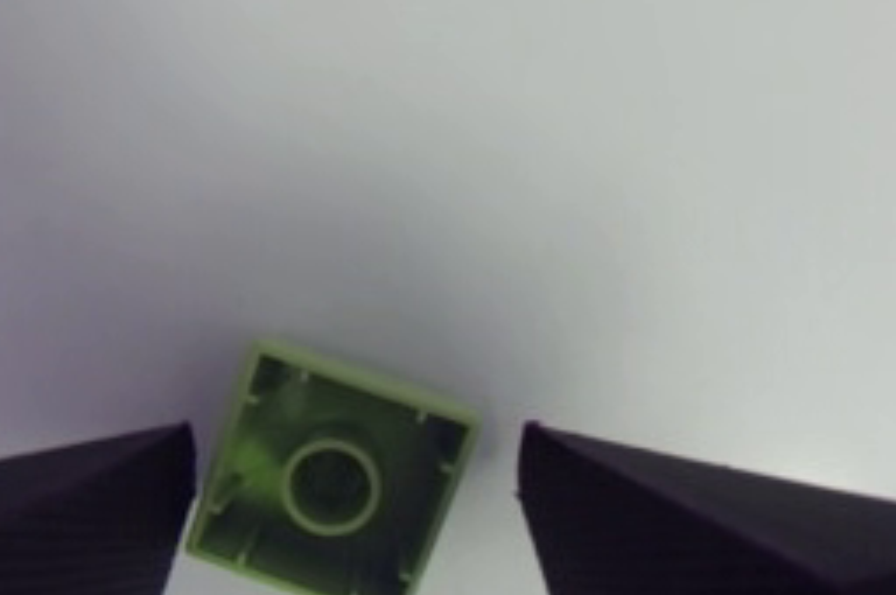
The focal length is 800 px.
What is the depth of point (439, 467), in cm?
10.4
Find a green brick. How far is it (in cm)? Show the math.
Pixel: (341, 456)
Edge pixels: (222, 443), (444, 519)
Span in the image = √((444 - 222)² + (519 - 443)²) = 235 px
Real span ≈ 3.1 cm
Depth = focal length · real span / span in the image = 800 · 3.1 / 235 = 10.6 cm
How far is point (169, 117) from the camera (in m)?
0.129
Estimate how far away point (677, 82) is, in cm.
12.6
